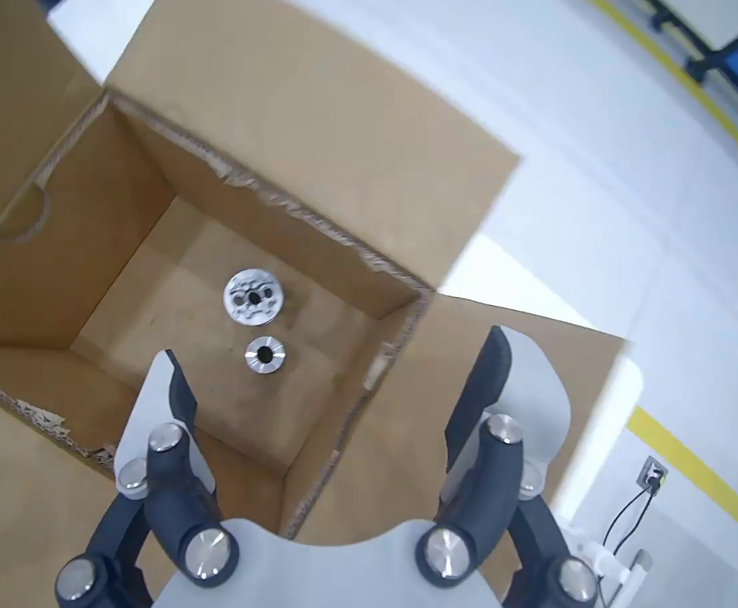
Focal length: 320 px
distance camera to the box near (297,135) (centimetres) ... 24.4
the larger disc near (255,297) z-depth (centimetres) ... 34.0
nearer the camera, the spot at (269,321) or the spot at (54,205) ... spot at (54,205)
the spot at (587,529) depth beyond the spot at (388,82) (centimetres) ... 79.6
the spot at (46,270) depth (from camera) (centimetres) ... 25.5
